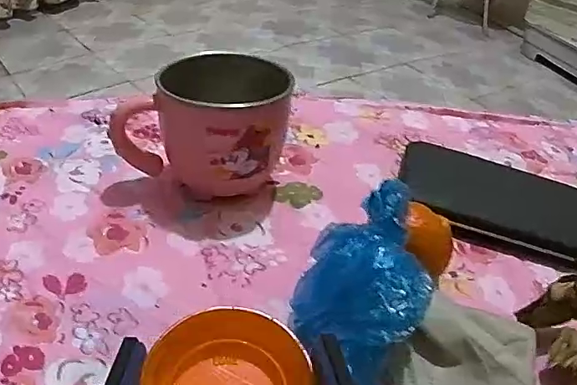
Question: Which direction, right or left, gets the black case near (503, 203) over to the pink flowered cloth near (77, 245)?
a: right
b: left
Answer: b

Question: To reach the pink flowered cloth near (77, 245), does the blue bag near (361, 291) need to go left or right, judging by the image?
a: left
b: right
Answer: a

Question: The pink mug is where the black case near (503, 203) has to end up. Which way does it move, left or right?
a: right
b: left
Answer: b

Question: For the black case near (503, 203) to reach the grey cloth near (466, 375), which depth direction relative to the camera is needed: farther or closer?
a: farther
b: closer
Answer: b

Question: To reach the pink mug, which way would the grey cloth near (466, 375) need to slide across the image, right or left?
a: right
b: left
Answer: b

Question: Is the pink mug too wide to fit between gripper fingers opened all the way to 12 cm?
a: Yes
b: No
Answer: b

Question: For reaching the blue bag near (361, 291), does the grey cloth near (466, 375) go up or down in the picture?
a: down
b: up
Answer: b

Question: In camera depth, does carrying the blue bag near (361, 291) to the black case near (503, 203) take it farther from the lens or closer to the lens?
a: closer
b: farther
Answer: b

